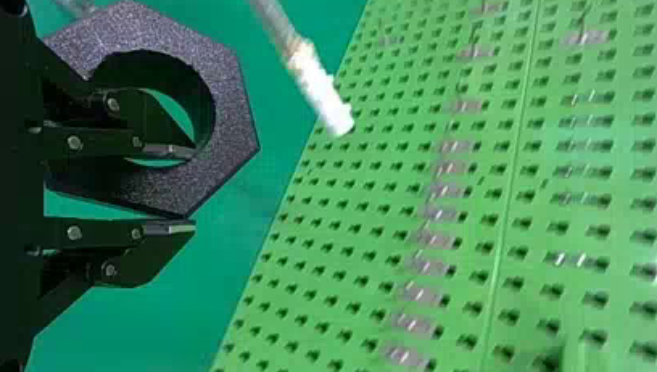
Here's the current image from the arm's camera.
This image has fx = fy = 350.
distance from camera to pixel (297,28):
87.2 centimeters.
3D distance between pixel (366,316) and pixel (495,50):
62.3 centimeters.
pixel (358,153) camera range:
80.5 centimeters.
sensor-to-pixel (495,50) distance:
75.4 centimeters.
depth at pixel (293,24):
86.1 centimeters.
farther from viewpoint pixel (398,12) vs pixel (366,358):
Pixel (398,12).
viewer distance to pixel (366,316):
60.4 centimeters.
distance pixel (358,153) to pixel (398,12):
49.2 centimeters.
